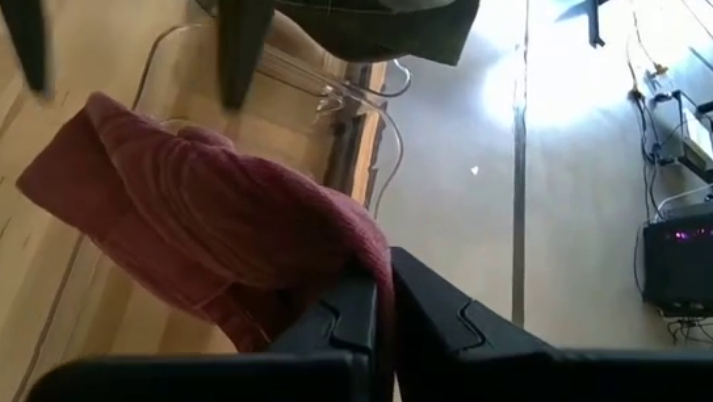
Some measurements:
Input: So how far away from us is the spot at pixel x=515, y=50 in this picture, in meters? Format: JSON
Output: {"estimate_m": 2.199}
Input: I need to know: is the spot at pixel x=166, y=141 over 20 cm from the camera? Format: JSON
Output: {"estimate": false}
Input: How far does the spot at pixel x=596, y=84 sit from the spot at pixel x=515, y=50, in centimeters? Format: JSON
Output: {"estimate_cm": 76.0}
